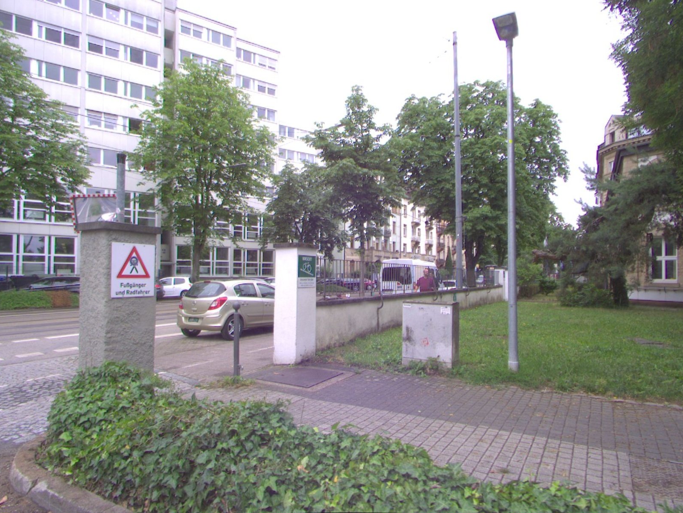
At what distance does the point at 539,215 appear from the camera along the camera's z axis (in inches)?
1176

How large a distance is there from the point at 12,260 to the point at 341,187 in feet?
85.0

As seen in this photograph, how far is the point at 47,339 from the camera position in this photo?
10189 millimetres

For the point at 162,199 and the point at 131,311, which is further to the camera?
the point at 162,199

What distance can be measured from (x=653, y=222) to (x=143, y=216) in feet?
111

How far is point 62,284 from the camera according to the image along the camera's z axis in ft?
75.9

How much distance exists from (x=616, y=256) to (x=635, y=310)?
7.63 feet

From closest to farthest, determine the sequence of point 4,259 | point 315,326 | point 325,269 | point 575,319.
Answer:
1. point 315,326
2. point 325,269
3. point 575,319
4. point 4,259

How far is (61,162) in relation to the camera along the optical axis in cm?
1908

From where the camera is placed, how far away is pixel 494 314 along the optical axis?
13539mm

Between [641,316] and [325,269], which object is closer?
[325,269]

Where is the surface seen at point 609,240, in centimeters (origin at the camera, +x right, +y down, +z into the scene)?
(1050, -60, 1622)

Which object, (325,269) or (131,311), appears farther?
(325,269)

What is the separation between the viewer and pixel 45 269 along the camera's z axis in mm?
31147

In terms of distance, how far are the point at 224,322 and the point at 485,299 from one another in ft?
41.5

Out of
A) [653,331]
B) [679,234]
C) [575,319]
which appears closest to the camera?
[653,331]

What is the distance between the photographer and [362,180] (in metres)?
18.3

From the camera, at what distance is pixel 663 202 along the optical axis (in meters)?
16.8

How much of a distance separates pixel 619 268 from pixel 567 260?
2201 mm

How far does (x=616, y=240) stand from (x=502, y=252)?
3001cm

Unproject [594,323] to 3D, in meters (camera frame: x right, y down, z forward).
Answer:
(7.01, 1.79, 11.41)

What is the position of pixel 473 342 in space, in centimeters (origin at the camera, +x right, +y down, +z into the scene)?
(264, 165, 828)

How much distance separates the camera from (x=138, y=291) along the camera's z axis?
4337mm
